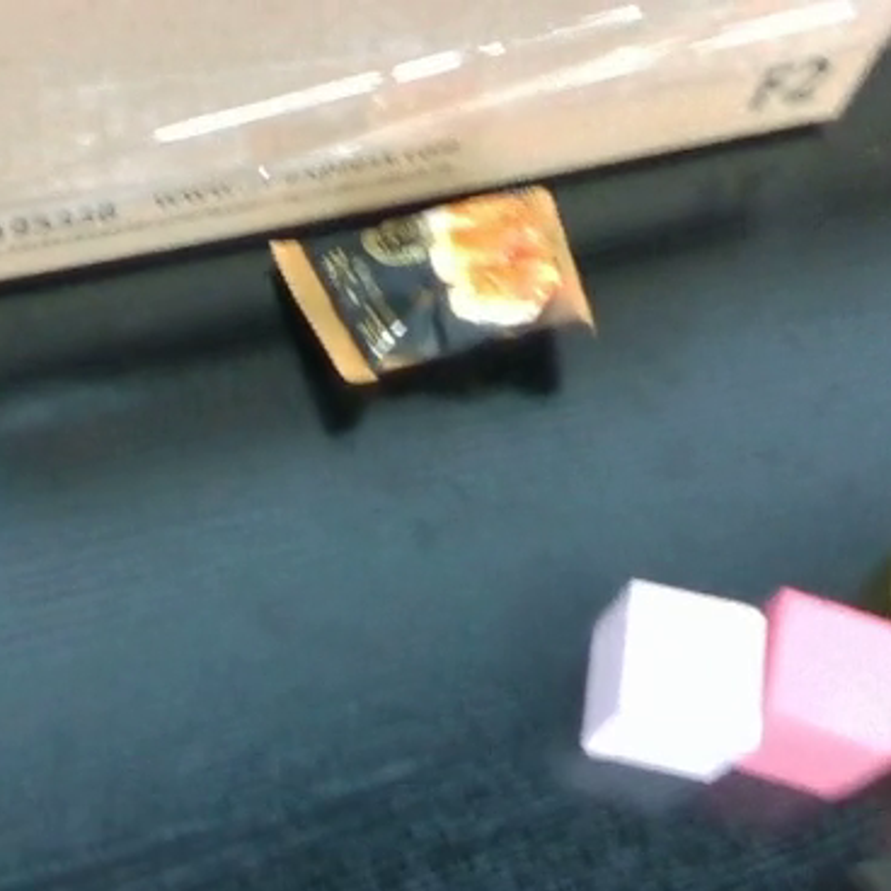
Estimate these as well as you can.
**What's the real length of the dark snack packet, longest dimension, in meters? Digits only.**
0.083

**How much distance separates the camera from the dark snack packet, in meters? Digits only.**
0.428

